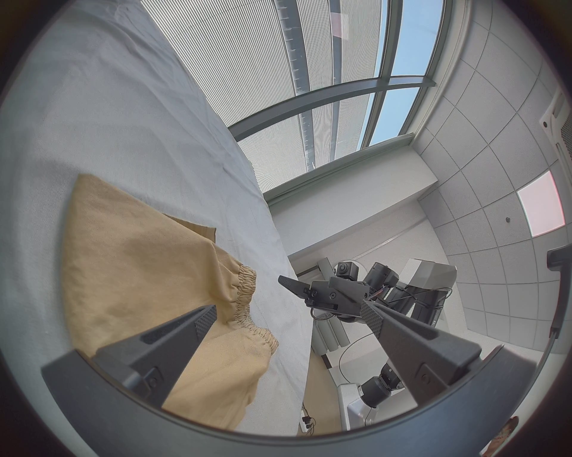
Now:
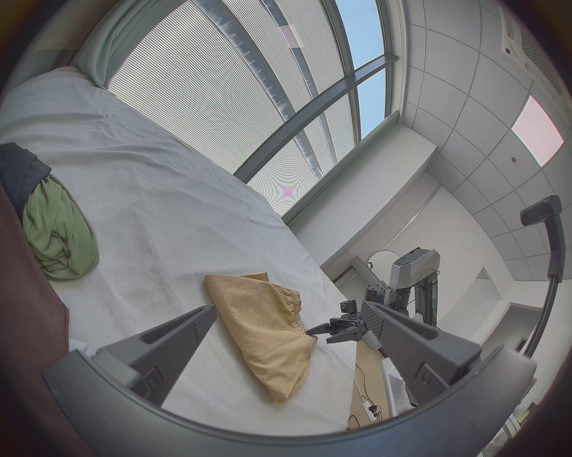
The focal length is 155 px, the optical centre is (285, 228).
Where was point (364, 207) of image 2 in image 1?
[349, 212]
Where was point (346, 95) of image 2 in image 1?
[372, 95]
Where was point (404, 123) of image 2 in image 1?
[415, 147]
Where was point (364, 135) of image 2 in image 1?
[372, 143]
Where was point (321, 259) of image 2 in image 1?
[290, 249]
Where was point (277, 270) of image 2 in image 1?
[236, 238]
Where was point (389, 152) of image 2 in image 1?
[390, 168]
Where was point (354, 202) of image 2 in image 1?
[340, 203]
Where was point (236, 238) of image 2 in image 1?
[192, 171]
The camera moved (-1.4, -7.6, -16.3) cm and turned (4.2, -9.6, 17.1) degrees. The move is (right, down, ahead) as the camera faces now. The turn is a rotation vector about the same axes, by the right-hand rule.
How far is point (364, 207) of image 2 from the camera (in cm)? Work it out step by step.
Match in image 1: (349, 212)
Lens distortion: too large to triangulate
Depth ≈ 199.9 cm
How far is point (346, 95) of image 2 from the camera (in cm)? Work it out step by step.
Match in image 1: (372, 95)
Lens distortion: too large to triangulate
Depth ≈ 138.0 cm
